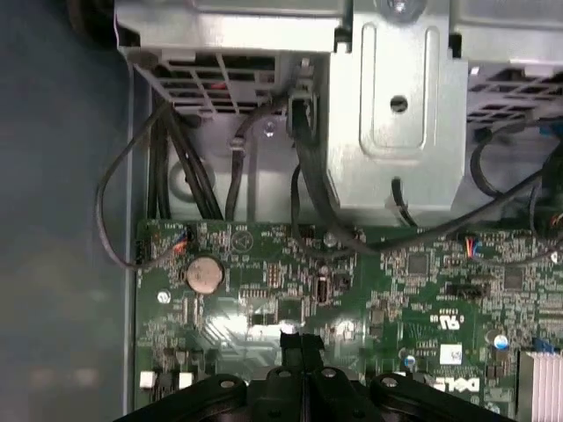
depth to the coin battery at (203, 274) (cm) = 19.5
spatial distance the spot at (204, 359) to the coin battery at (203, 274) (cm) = 5.1
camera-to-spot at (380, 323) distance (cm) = 20.4
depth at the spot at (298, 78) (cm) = 14.6
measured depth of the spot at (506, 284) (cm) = 20.5
